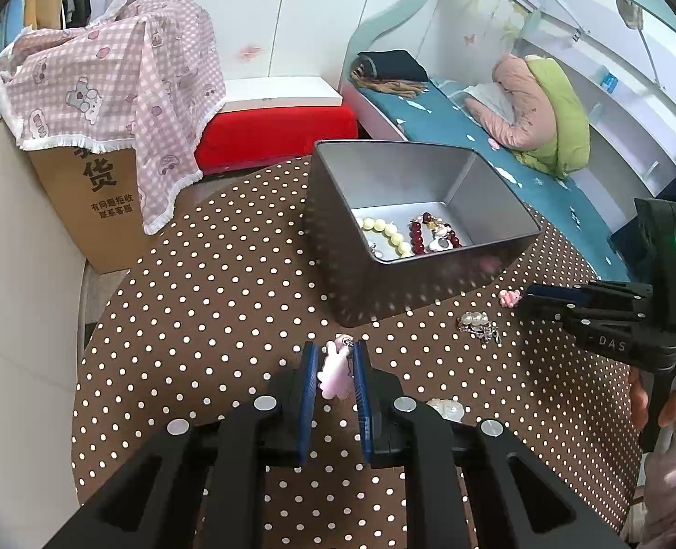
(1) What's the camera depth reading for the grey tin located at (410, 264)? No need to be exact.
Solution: I'd say 5 in.
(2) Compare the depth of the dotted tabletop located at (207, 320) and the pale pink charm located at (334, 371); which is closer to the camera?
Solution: I'd say the pale pink charm.
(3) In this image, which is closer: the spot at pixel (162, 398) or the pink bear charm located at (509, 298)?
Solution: I'd say the spot at pixel (162, 398).
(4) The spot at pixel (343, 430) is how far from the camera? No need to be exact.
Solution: Depth: 6 in.
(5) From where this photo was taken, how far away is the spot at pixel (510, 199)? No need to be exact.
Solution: The spot at pixel (510, 199) sits about 7 in away.
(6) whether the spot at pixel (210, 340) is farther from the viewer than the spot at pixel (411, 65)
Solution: No.
